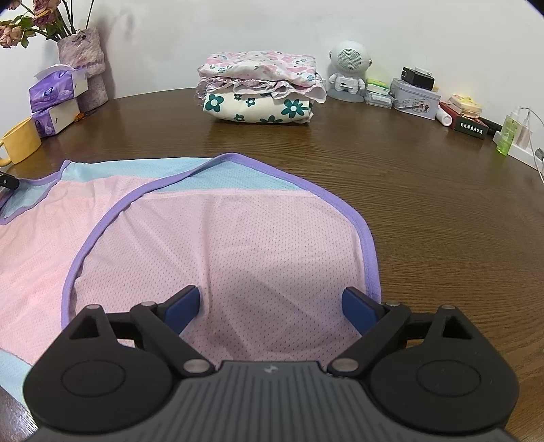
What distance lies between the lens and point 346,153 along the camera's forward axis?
0.292m

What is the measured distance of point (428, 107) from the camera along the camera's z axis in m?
0.420

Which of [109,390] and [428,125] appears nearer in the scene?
[109,390]

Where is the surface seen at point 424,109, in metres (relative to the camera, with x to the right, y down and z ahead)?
(0.326, -0.257, 0.426)

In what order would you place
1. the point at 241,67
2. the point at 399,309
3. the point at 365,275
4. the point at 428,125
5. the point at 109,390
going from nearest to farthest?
the point at 109,390 < the point at 399,309 < the point at 365,275 < the point at 241,67 < the point at 428,125

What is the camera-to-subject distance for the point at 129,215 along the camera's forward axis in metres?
0.205

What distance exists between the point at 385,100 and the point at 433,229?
1.199 feet

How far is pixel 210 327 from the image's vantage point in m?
0.141

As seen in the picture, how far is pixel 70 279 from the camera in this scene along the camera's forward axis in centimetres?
15.2

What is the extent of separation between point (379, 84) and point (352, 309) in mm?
510

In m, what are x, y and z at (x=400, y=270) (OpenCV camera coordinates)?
(0.097, 0.031, 0.174)

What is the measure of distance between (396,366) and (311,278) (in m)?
0.117

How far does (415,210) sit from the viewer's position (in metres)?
0.223

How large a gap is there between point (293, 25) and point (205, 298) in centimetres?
55.4

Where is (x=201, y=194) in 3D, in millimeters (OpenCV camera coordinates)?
(-65, -32, 223)

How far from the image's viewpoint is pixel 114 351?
5.2cm

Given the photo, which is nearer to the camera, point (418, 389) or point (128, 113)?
point (418, 389)

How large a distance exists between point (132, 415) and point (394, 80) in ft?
2.019

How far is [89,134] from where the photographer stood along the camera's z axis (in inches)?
14.46

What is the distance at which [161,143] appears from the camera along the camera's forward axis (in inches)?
12.26

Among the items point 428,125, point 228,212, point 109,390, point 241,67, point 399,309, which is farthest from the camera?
point 428,125

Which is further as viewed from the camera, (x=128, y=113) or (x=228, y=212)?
(x=128, y=113)

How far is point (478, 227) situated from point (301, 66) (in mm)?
305
